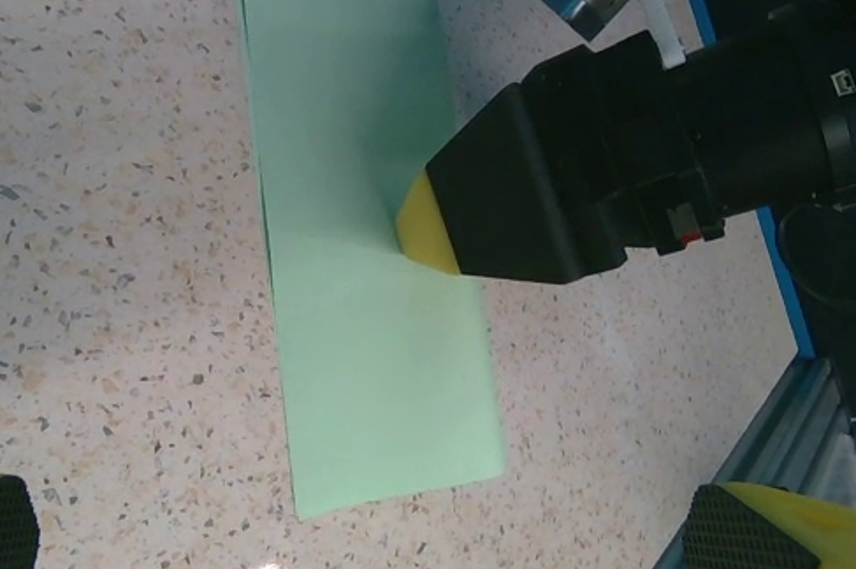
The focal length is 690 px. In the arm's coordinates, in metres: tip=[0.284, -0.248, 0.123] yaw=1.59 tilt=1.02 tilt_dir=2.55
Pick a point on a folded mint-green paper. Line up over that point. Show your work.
Folded mint-green paper: at (359, 334)
Where the gripper would land: (59, 491)
Gap right in the picture ≈ 0.102 m
Gap up in the picture ≈ 0.054 m
Picture right, in the arm's axes = (cos(yaw), sin(yaw)) = (cos(1.59), sin(1.59)) = (-0.019, 1.000)
Picture up, in the arm's axes = (-sin(yaw), cos(yaw)) = (-1.000, -0.019)
Move = gap right · picture right + gap up · picture up = 0.102 · (-0.019, 1.000) + 0.054 · (-1.000, -0.019) = (-0.056, 0.101) m
Goal = tip + move = (0.284, -0.248) + (-0.056, 0.101) = (0.228, -0.147) m
Length of the move = √((-0.056)² + 0.101²) = 0.115 m
Lined up before the move (within 0.02 m)? 0.115 ≥ 0.02, so no
